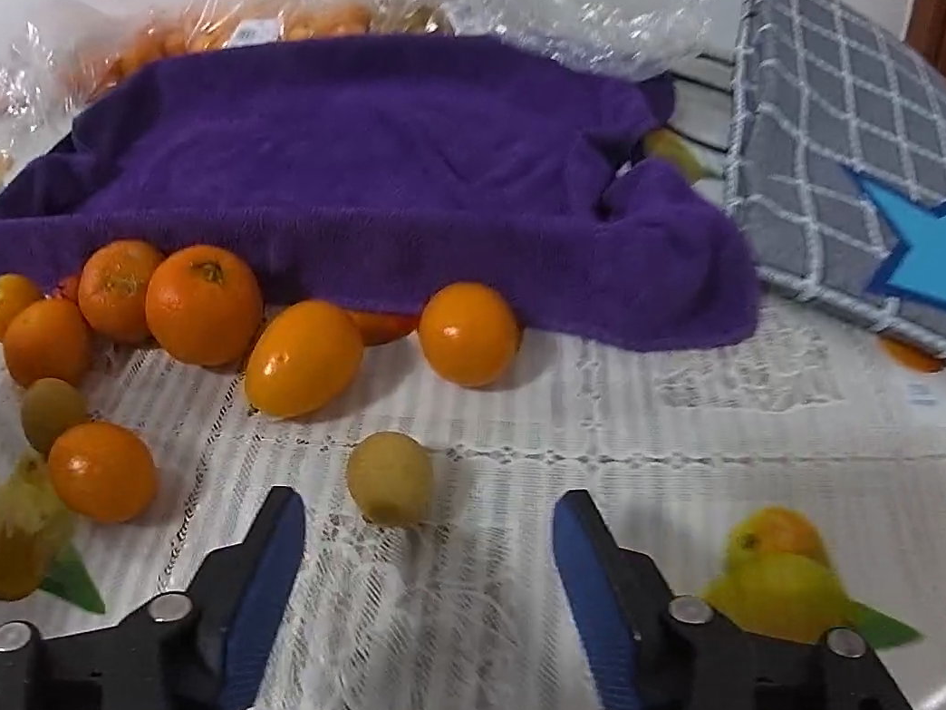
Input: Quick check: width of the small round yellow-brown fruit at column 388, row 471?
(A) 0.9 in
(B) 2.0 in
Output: (A)
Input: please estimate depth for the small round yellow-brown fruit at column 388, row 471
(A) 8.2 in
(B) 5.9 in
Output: (B)
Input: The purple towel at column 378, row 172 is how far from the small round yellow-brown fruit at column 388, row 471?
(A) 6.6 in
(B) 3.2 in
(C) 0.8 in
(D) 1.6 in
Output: (A)
